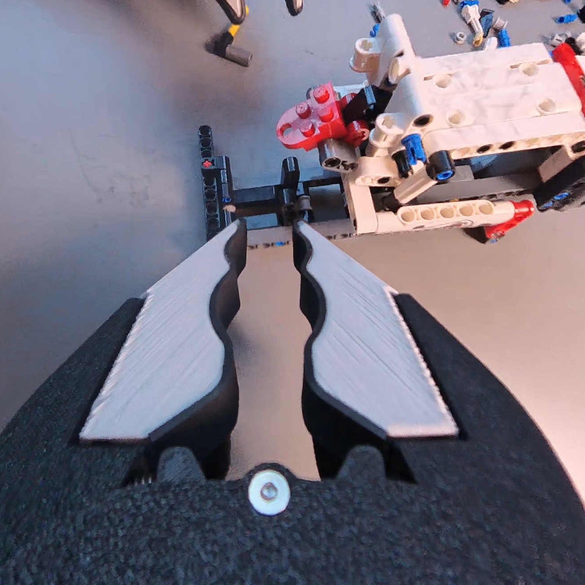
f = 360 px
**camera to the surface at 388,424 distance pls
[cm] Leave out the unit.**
6.8

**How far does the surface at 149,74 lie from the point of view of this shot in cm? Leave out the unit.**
20.4

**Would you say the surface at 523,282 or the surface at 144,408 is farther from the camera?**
surface at 523,282

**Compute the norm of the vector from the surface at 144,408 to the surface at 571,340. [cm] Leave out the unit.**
22.0

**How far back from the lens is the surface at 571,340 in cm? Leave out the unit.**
20.2

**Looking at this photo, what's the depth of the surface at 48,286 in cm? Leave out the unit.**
16.6

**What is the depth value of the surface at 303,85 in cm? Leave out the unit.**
22.0

